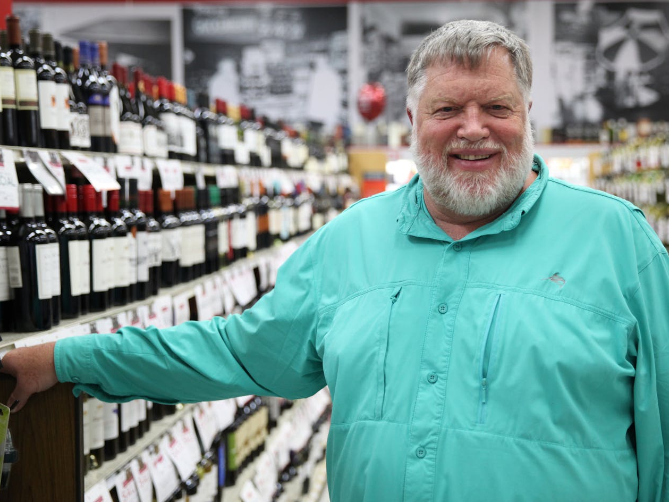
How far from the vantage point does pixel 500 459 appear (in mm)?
1466

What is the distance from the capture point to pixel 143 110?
273 cm

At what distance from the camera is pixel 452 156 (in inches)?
67.3

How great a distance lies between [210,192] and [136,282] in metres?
0.89

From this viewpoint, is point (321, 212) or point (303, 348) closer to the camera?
point (303, 348)

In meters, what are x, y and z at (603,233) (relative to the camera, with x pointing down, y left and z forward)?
(-0.04, -0.58, 1.57)

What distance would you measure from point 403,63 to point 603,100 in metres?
3.07

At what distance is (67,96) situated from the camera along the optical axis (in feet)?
6.80

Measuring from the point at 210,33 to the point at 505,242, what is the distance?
34.6ft

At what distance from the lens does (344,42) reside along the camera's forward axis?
1130 centimetres

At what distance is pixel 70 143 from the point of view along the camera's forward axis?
2100 mm

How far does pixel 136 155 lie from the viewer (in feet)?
8.20

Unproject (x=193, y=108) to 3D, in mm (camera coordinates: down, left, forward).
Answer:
(-616, 610, 3194)

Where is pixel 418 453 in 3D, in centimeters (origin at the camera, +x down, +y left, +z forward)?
(42, -17, 152)

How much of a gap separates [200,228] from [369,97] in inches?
243

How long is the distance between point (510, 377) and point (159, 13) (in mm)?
10974

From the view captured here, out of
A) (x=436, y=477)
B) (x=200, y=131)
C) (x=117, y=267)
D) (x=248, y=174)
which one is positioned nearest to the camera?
(x=436, y=477)

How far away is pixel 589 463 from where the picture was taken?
4.84ft

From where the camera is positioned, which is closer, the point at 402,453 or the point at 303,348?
the point at 402,453

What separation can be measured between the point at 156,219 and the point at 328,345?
47.8 inches

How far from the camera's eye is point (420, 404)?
5.04 feet

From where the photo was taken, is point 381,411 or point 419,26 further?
point 419,26

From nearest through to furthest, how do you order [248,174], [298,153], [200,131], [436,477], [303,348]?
1. [436,477]
2. [303,348]
3. [200,131]
4. [248,174]
5. [298,153]
